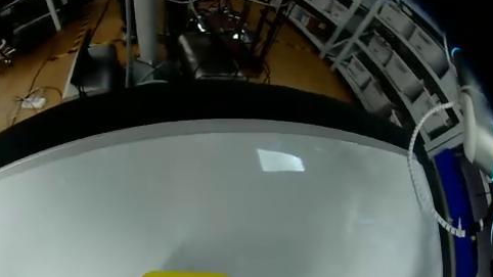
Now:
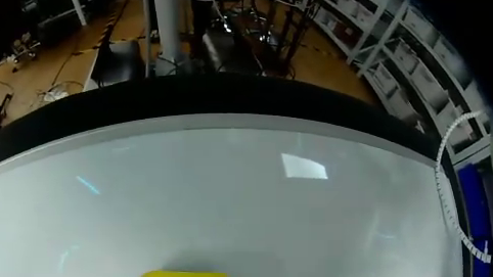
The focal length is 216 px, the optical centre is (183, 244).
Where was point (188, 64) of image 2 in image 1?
[166, 66]
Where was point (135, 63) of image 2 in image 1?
[113, 67]
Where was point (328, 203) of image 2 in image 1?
[307, 198]
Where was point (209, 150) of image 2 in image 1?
[194, 153]
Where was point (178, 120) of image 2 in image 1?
[163, 125]
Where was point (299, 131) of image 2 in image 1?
[277, 132]
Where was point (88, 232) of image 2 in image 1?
[82, 235]
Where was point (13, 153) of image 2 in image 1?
[1, 160]
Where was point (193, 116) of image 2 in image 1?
[178, 120]
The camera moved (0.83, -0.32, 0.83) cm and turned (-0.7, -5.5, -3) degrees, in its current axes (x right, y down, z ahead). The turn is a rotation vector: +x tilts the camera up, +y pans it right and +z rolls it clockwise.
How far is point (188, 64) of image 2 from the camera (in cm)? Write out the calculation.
Match in image 1: (166, 66)
Lens distortion: too large to triangulate
Estimated depth ≈ 68.4 cm
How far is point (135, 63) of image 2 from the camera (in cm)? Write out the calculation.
Match in image 1: (113, 67)
Lens distortion: too large to triangulate
Estimated depth ≈ 68.9 cm
